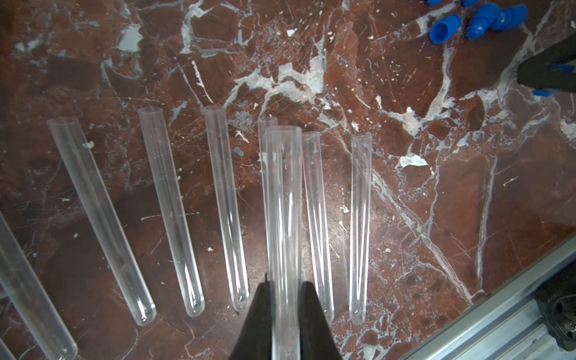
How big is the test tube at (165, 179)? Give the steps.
True span ≈ 15.9 cm
Edge pixels: (149, 106), (197, 316)
Span in the image = √((197 - 149)² + (316 - 106)²) = 215 px
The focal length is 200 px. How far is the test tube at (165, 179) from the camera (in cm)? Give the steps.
Distance from the camera = focal length × true span / span in the image = 200 × 15.9 / 215 = 14.8 cm
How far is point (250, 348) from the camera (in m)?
0.060
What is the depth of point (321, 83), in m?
0.166
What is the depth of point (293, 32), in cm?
16.1
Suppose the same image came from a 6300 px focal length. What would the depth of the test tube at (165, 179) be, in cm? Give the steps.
Distance from the camera = focal length × true span / span in the image = 6300 × 15.9 / 215 = 465.9 cm
